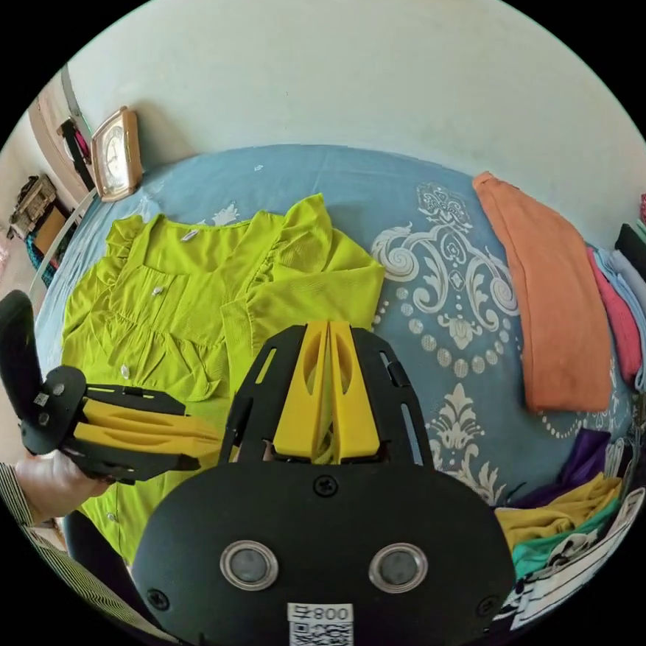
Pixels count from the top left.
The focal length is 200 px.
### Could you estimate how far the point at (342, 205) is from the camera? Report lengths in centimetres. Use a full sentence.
The point at (342, 205) sits 33 cm from the camera.

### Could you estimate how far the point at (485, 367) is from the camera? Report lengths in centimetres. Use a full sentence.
The point at (485, 367) sits 21 cm from the camera.

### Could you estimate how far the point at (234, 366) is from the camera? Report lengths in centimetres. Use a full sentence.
The point at (234, 366) sits 22 cm from the camera.

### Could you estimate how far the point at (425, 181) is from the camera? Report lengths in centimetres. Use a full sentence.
The point at (425, 181) sits 36 cm from the camera.

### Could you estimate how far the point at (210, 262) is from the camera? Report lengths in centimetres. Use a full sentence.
The point at (210, 262) sits 30 cm from the camera.

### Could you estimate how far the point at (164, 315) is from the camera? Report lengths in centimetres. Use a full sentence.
The point at (164, 315) sits 27 cm from the camera.

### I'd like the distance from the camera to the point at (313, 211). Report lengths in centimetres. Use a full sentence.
The depth of the point at (313, 211) is 27 cm.

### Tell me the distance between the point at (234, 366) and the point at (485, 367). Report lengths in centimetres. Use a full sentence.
The point at (234, 366) and the point at (485, 367) are 31 cm apart.

